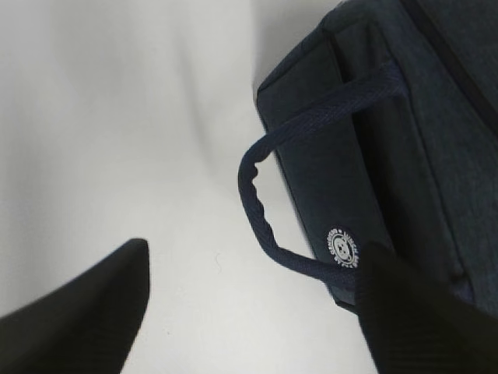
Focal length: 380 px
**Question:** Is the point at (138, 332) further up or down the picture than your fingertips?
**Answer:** down

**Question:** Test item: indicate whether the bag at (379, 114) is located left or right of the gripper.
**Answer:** right

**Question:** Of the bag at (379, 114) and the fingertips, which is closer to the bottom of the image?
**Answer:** the fingertips

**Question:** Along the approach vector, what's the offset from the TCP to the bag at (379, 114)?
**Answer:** 106 mm

